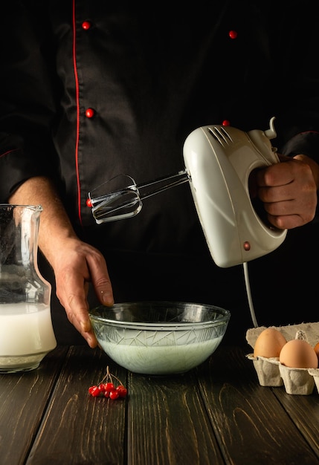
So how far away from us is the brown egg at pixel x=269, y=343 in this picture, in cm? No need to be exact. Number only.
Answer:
116
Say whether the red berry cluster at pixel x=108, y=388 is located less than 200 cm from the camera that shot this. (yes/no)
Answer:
yes
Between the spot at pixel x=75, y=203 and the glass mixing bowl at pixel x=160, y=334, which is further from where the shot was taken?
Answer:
spot at pixel x=75, y=203
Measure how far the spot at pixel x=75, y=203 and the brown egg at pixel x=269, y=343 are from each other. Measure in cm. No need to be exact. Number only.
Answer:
50
